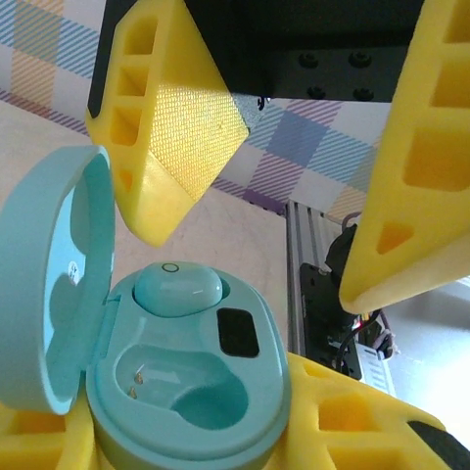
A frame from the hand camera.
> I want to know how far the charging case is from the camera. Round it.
Roughly 3 in
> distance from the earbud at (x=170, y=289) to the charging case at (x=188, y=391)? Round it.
Roughly 1 in
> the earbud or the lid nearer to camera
The lid
